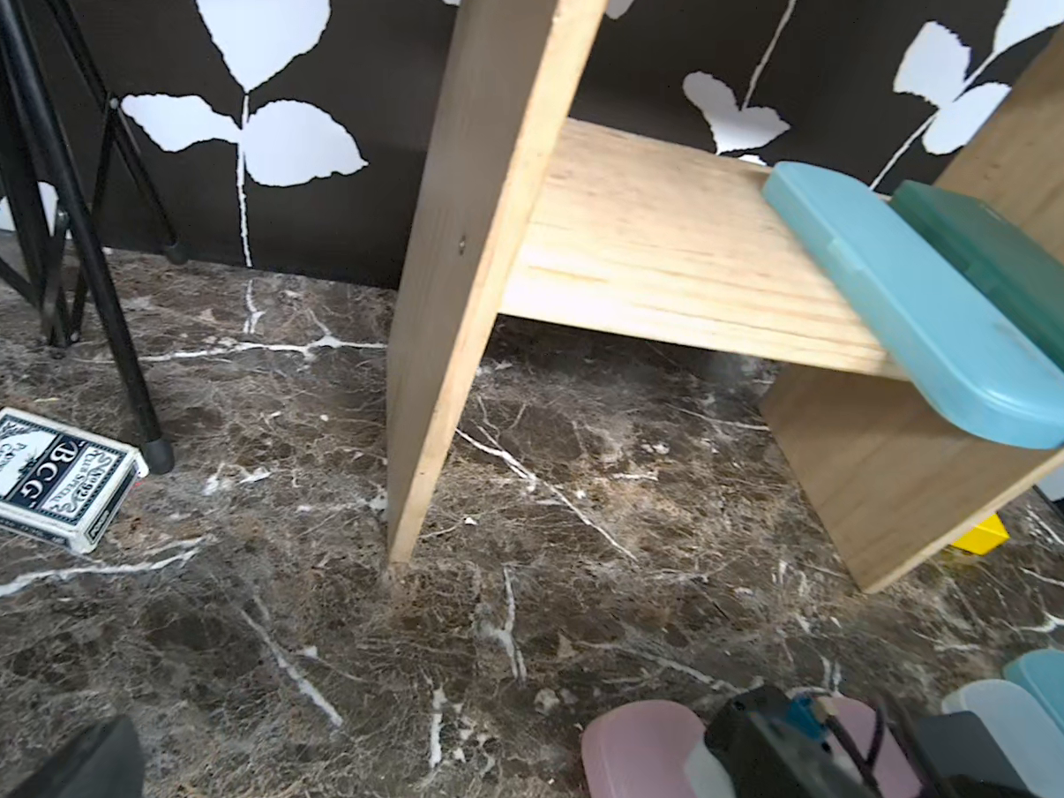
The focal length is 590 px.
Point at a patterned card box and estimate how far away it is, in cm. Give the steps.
Position in the image: (34, 479)
Opposite edges: (21, 531), (56, 422)
Span in the image = sqrt((56 - 21)**2 + (531 - 422)**2) = 114 px
Actual span ~ 6.8 cm
Depth = focal length * actual span / span in the image = 590 * 6.8 / 114 = 35.2 cm
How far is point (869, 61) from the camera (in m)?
0.523
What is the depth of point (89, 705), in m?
0.300
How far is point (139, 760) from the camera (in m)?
0.091
